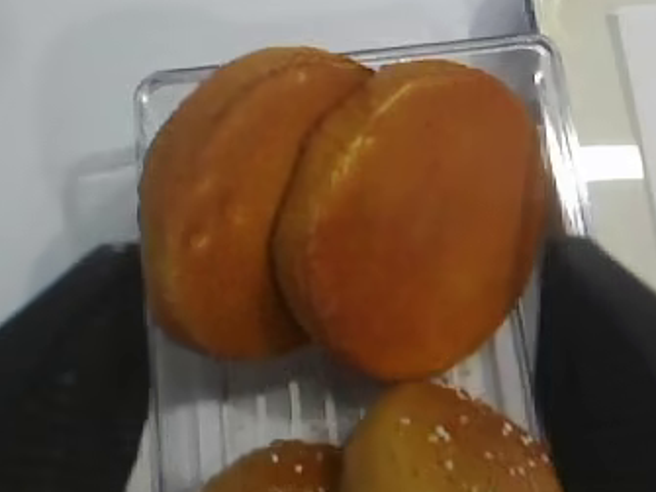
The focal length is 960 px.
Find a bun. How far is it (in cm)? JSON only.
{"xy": [218, 169], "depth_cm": 25.3}
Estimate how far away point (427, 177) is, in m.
0.28
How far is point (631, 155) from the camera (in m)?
0.34
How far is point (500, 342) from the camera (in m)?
0.32
